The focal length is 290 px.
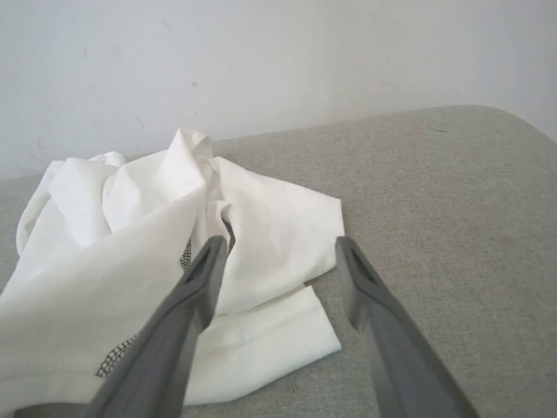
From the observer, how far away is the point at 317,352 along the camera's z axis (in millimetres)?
160

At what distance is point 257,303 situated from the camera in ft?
0.59

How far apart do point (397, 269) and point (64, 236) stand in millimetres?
274

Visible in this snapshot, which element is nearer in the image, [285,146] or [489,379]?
[489,379]

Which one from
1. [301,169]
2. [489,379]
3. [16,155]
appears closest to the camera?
[489,379]

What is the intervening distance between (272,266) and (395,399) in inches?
5.12

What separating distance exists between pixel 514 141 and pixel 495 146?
0.090 feet

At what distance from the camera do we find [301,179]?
286mm

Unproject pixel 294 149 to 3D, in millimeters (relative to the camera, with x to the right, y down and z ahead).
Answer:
(18, -71, 339)

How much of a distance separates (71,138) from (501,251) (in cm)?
68.6

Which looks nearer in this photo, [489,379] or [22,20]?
[489,379]

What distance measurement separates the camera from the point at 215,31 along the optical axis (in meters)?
0.42

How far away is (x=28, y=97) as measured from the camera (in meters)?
0.49

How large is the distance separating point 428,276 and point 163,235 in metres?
0.17

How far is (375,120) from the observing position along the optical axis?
379 mm

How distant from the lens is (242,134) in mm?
537

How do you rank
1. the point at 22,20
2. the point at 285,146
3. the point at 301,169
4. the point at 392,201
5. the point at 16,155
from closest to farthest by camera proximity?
the point at 392,201 < the point at 301,169 < the point at 285,146 < the point at 22,20 < the point at 16,155

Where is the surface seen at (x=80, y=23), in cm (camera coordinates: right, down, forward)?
(-29.4, -27.6, 41.2)

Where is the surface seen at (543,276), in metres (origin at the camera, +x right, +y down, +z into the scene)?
(0.172, 0.044, 0.178)

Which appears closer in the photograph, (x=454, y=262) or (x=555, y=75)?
(x=454, y=262)

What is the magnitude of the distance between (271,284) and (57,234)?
0.20 metres

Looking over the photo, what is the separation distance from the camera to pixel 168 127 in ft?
1.74

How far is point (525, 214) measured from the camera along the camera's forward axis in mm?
217
